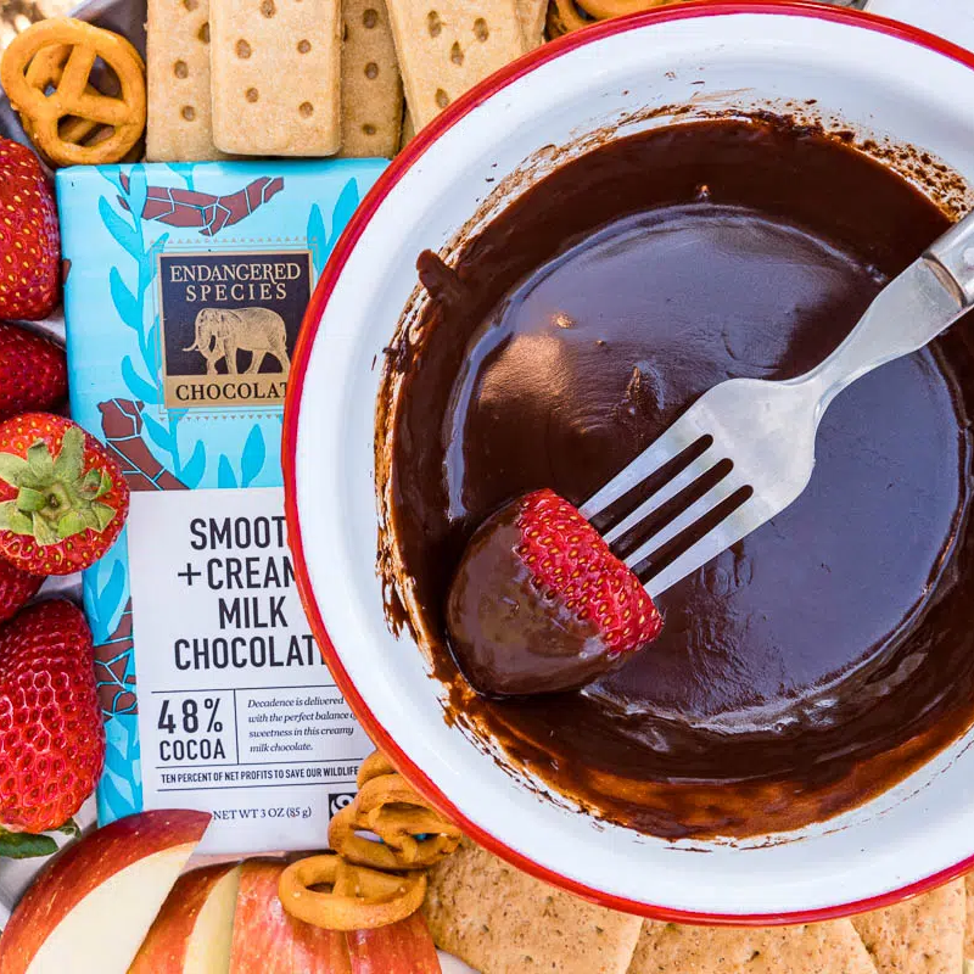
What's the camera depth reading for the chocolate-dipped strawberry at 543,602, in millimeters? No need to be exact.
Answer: 267 mm
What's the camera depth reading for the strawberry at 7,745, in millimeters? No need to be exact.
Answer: 297 mm
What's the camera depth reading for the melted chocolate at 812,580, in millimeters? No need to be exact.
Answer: 295 mm
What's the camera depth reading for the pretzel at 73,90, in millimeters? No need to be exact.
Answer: 314 mm
